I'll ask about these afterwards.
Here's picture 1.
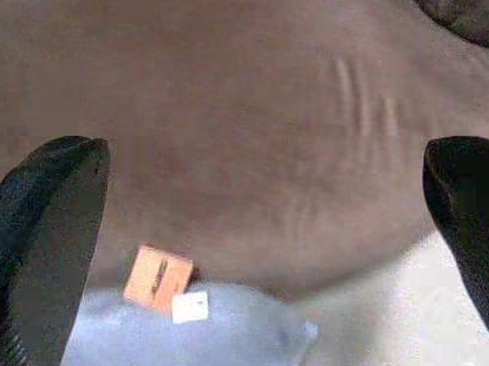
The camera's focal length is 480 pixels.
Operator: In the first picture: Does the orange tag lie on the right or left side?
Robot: Left
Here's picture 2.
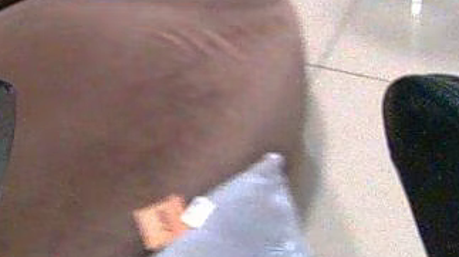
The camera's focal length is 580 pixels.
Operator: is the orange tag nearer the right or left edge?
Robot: Left
